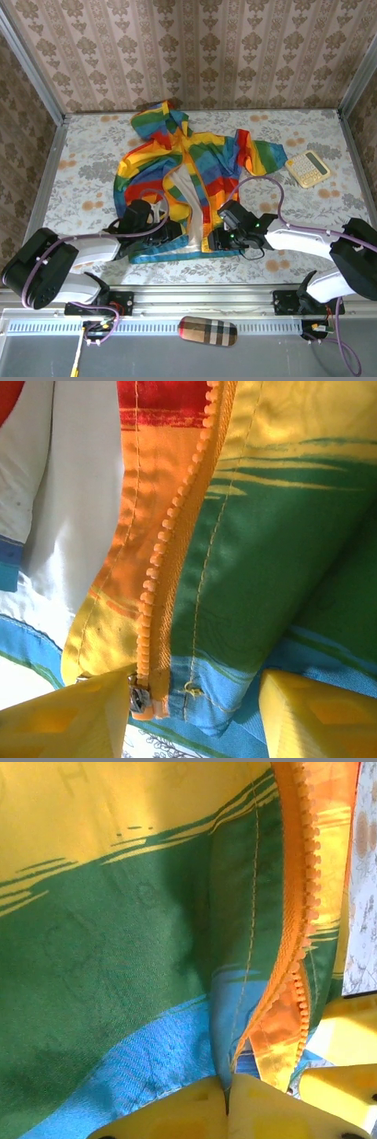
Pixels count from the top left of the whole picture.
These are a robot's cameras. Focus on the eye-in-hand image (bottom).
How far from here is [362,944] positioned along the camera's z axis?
335 mm

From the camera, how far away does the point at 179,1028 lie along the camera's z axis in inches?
4.49

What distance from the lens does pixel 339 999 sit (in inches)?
7.95

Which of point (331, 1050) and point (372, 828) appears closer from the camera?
point (331, 1050)

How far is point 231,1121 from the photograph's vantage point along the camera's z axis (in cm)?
6.7

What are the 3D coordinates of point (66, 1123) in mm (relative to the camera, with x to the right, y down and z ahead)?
(-30, 43, 90)

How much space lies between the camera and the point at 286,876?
0.121 metres

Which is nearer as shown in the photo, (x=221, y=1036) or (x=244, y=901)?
(x=221, y=1036)

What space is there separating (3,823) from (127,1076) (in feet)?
0.231

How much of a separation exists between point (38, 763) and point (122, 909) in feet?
0.122

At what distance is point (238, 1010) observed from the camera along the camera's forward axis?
10.5 centimetres

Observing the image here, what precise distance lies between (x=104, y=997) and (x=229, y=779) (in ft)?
0.262

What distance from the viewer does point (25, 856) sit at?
0.267 ft

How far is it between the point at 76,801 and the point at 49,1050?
0.059 meters

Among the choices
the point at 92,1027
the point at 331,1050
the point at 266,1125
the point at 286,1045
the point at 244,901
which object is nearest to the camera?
the point at 266,1125

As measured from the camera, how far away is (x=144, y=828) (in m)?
0.102

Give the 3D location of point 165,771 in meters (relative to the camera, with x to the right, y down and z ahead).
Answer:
(-0.006, -0.051, 0.106)

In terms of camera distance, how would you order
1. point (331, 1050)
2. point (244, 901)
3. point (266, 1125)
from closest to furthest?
point (266, 1125), point (244, 901), point (331, 1050)

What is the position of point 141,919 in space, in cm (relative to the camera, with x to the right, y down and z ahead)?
(-1.3, -0.9, 10.4)

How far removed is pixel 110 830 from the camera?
95 millimetres

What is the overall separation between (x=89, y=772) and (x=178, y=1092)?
7.8 centimetres

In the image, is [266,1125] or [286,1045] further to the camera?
[286,1045]

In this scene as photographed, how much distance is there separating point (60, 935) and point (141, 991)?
28mm
